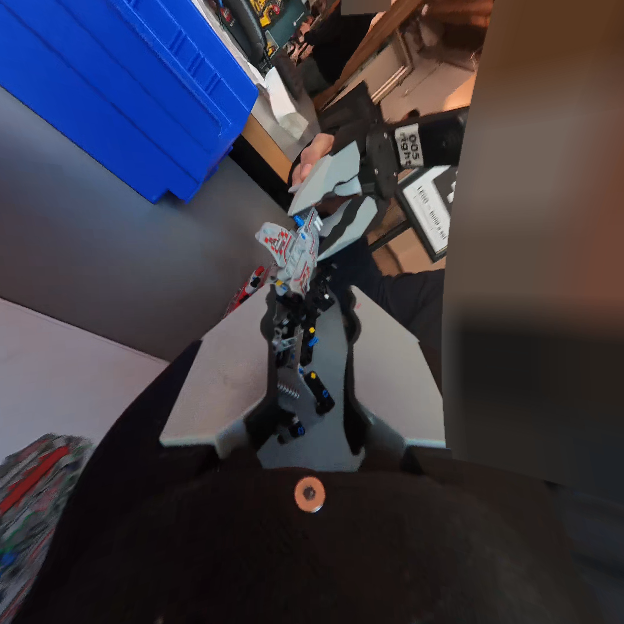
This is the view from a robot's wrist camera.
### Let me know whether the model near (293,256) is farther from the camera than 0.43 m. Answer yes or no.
no

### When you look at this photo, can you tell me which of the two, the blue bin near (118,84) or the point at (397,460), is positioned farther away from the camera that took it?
the blue bin near (118,84)

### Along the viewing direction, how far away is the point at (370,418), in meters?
0.068 m

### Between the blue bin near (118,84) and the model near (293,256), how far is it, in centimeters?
16.0 cm

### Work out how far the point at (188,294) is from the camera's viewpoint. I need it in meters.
0.220 m

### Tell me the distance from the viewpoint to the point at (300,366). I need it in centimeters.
21.1 cm

